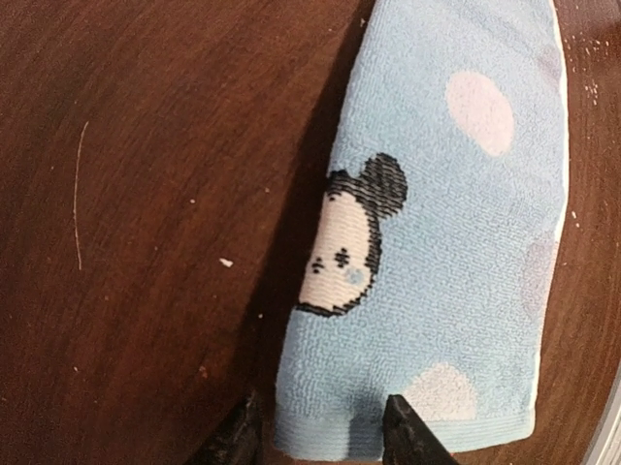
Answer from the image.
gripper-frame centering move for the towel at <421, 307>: 3.4 cm right, 2.1 cm up
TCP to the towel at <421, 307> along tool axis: 2.7 cm
